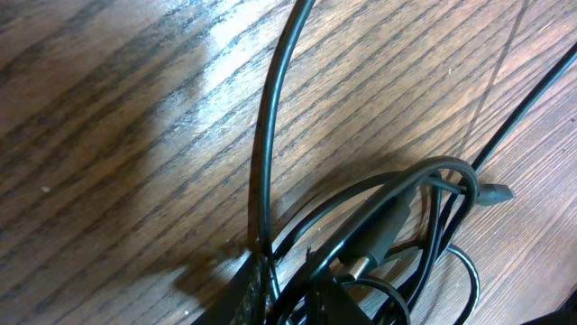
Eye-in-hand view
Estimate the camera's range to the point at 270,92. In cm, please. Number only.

9

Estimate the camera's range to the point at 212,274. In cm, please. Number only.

10

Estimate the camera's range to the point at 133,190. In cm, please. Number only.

8

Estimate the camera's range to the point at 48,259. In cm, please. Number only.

7

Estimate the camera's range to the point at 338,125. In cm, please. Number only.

10

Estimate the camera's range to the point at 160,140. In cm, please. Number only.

8

